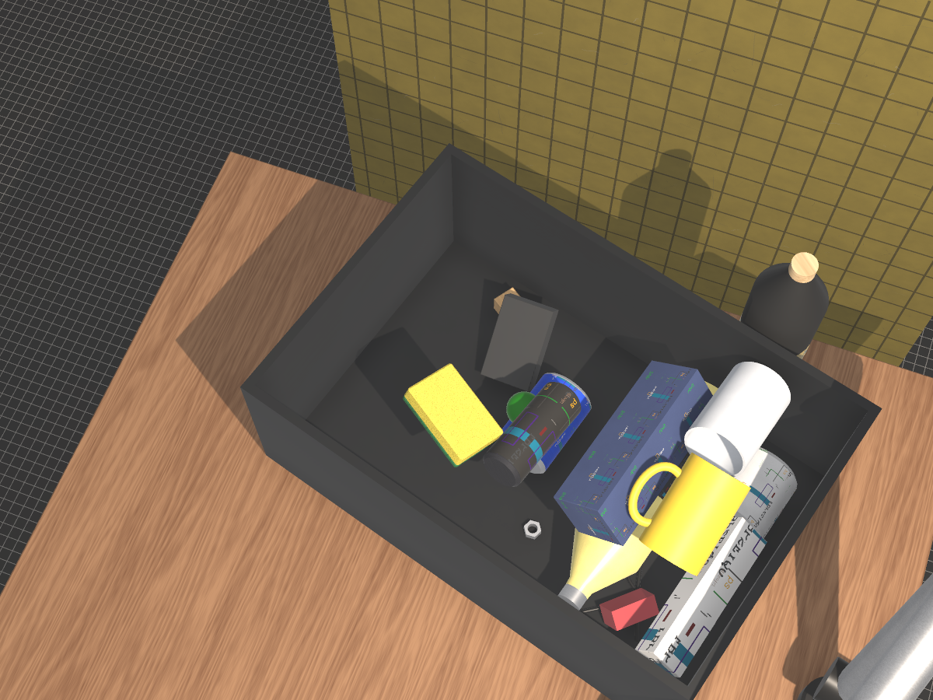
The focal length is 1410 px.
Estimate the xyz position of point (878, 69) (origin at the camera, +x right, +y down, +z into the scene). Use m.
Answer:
(0.554, -0.377, 1.898)

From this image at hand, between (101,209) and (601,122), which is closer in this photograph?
(601,122)

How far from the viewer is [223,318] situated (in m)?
1.875

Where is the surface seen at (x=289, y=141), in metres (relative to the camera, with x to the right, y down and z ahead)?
(-0.386, -0.454, 3.083)

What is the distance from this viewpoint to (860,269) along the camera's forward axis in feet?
7.682

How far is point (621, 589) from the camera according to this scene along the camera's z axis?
171.6cm

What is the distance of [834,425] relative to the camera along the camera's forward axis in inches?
65.10

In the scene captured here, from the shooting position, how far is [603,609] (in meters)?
1.678

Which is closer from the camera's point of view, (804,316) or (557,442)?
(804,316)

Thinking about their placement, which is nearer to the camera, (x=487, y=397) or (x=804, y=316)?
(x=804, y=316)

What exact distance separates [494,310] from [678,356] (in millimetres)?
259

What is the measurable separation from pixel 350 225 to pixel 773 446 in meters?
0.637

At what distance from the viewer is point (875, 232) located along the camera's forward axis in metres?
2.234

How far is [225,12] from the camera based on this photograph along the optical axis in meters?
3.230

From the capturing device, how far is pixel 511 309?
5.869ft

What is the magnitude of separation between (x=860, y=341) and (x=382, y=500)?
1260 mm

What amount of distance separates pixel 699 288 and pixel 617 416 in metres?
1.003

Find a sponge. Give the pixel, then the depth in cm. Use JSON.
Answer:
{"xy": [452, 414], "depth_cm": 161.9}
